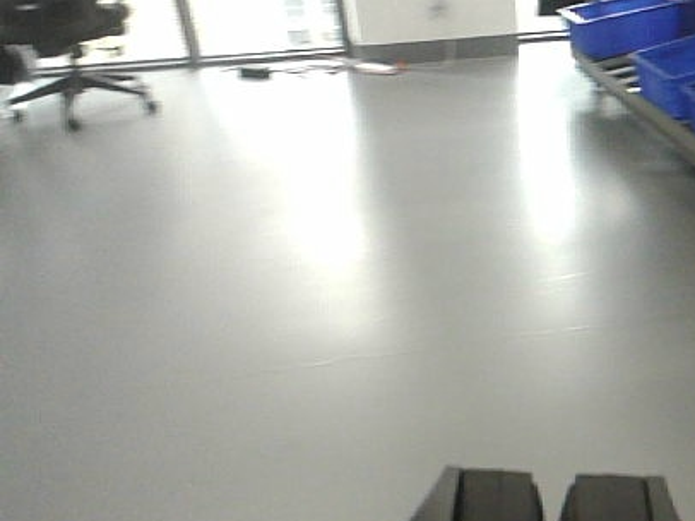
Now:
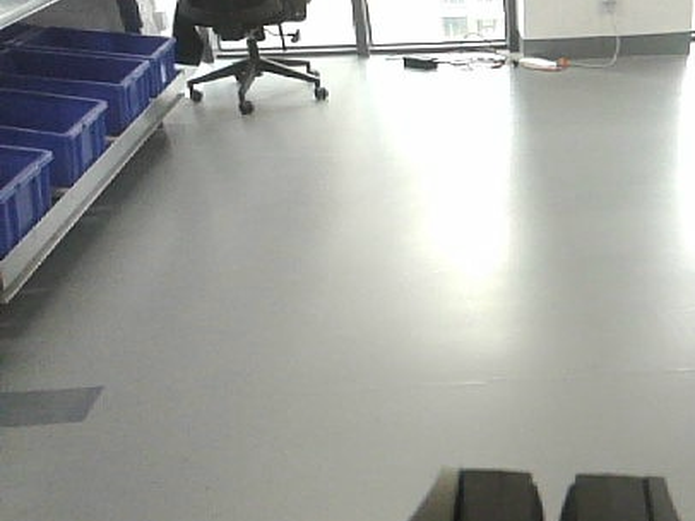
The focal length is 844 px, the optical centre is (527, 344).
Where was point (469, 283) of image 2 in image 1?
[318, 275]
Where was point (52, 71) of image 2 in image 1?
out of view
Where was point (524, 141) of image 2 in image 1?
[365, 142]
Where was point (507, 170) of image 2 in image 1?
[350, 170]
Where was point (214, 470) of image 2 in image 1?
[71, 467]
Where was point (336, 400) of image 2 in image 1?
[191, 392]
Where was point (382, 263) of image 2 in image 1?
[229, 263]
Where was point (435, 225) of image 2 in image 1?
[281, 224]
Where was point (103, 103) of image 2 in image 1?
out of view
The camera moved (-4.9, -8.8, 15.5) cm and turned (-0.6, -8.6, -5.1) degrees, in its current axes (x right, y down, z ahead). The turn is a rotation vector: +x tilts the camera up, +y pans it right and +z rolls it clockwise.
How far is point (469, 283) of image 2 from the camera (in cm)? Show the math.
Match in image 1: (318, 275)
Lens distortion: small
With the camera's turn undone = (318, 275) rotated by (0.6, 8.6, 5.1) degrees = (455, 256)
Shift in y = 256 - 283 = -27 px
Pixels from centre = 256 - 344 = -88 px
Depth = (focal length * move down - pixels from centre * move ahead) / shift = (844 * (-8.8) - (-88) * 15.5) / (-27) = (-7427.2 - (-1364)) / (-27) = -6063.2 / (-27) = 224.6 cm
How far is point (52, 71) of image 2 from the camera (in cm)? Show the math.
Match in image 1: out of view, so can't triangulate
Estimated depth ~ 297.3 cm
